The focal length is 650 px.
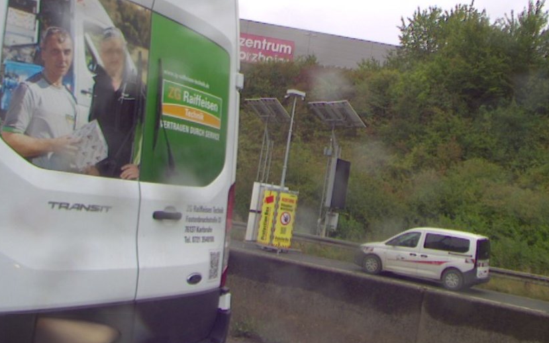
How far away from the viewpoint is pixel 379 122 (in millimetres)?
38982

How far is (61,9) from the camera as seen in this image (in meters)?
2.66

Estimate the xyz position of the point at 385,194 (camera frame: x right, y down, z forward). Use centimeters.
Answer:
(527, 104, 3105)

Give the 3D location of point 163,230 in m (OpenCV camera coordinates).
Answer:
(-0.54, 0.28, 3.21)

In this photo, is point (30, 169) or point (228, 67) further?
point (228, 67)

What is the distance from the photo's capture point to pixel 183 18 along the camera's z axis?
334 cm

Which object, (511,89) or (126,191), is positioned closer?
(126,191)

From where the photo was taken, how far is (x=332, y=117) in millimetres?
29513

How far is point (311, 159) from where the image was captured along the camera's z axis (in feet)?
109

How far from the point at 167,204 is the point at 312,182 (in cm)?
2884

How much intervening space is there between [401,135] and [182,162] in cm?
3441

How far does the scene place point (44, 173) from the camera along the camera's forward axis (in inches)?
104

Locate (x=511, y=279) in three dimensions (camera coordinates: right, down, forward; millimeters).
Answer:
(8337, 3643, 22832)

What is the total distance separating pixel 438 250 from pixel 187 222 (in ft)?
60.5

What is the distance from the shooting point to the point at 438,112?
34.7 meters

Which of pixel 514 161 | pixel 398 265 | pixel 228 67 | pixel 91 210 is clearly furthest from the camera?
pixel 514 161

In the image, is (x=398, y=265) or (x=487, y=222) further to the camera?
(x=487, y=222)

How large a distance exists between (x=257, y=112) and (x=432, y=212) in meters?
26.0

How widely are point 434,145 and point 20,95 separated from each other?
33.3m

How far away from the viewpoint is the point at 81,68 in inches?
109

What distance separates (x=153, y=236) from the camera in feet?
10.3

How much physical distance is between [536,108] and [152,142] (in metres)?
34.7

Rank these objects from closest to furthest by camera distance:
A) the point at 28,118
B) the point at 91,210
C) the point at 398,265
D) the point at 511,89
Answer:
the point at 28,118
the point at 91,210
the point at 398,265
the point at 511,89
